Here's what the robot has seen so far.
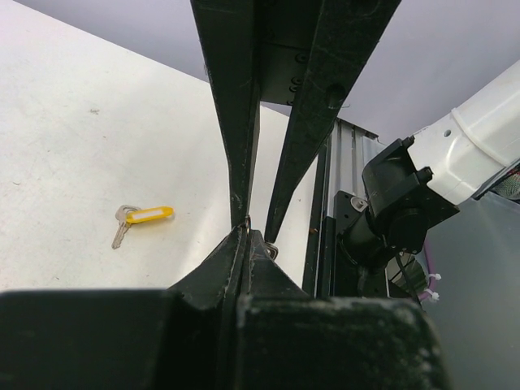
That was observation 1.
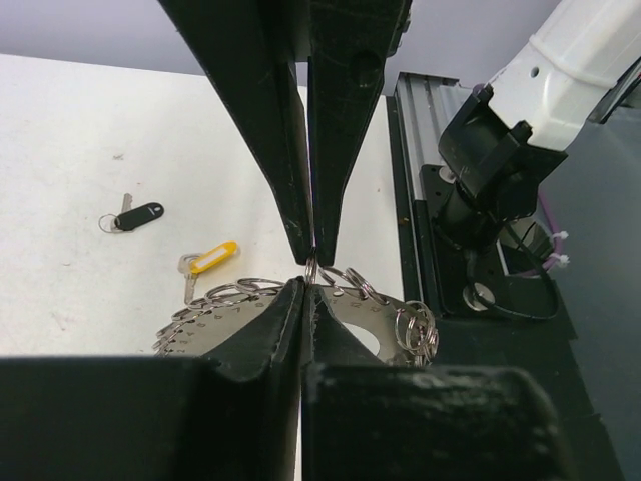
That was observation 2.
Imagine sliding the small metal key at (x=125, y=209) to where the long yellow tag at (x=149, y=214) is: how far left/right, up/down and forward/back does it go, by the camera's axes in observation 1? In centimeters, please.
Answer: 2.9 cm to the right, 0.5 cm down and 1.1 cm back
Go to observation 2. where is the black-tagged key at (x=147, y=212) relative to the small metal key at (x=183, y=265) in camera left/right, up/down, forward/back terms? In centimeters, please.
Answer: 4.7 cm to the left, 5.1 cm up and 2.8 cm forward
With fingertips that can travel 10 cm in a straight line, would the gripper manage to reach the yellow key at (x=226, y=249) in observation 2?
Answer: no
